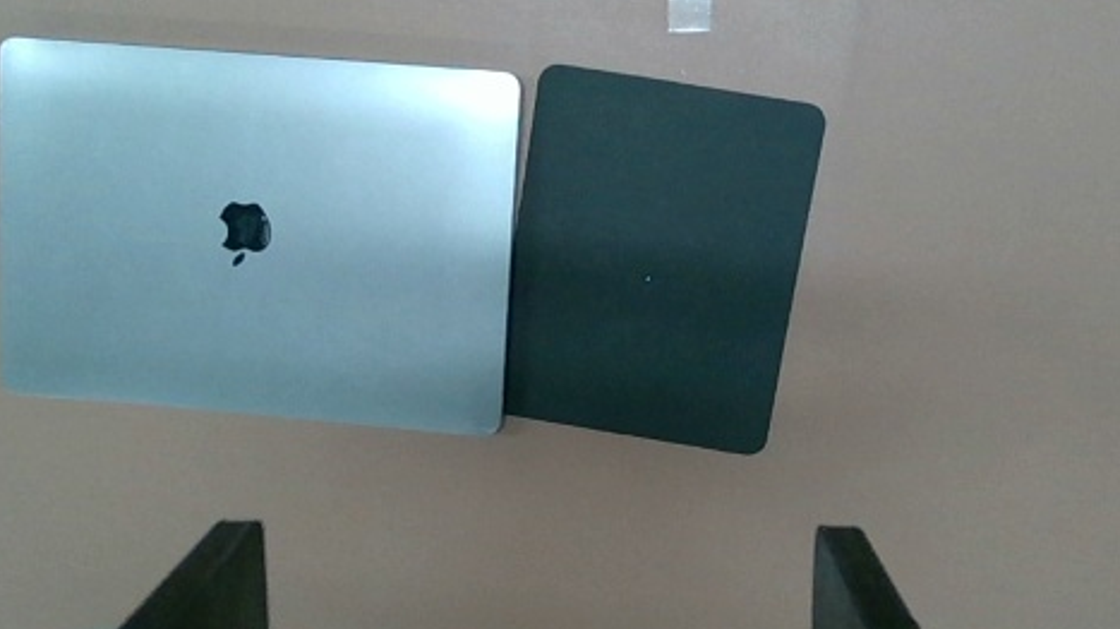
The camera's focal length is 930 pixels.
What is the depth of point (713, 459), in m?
0.548
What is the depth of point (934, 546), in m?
0.548
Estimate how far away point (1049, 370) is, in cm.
53.3
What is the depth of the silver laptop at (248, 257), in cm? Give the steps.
True span ≈ 20.8 cm
Edges: (238, 409), (263, 57)
Apparent span = sqrt((263 - 238)^2 + (409 - 57)^2) = 353 px
Distance = focal length * true span / apparent span = 930 * 20.8 / 353 = 54.8 cm
